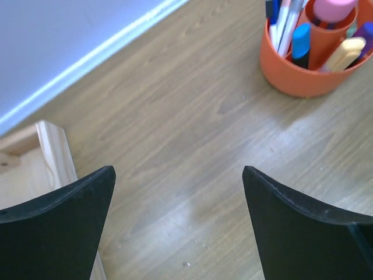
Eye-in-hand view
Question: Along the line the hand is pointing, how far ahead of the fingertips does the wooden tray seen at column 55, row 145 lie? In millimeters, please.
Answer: 163 millimeters

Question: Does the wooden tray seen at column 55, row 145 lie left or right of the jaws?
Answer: left

